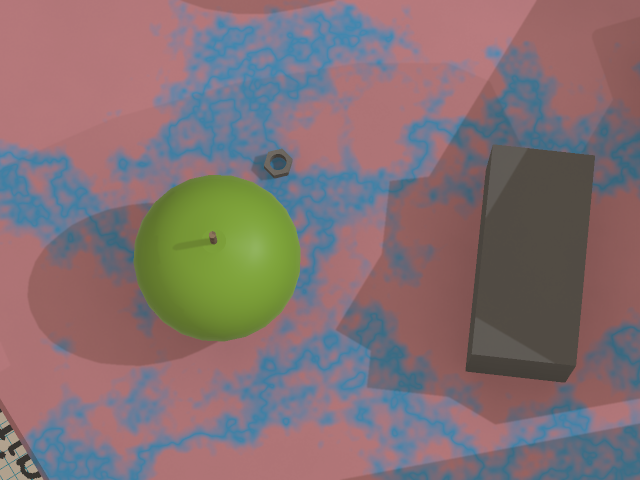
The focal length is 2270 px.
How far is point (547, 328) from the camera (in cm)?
81.3
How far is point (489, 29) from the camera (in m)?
0.88
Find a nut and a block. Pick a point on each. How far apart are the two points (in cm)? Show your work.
Nut: at (275, 155), depth ≈ 86.4 cm
Block: at (530, 263), depth ≈ 81.8 cm
Offset in the image plane ≈ 10.2 cm
Depth offset = 86.4 - 81.8 = 4.6 cm
Straight-line distance = sqrt(offset in the image plane^2 + depth offset^2) = sqrt(10.2^2 + 4.6^2) = 11.2 cm
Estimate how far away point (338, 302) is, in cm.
85.4
